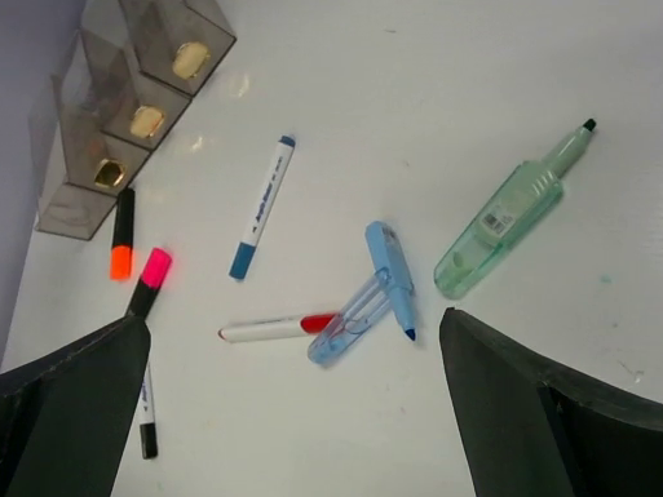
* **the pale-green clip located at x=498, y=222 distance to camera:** 273 mm
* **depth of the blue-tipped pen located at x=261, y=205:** 411 mm
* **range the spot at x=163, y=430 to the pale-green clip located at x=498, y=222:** 342 mm
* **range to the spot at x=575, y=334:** 248 mm
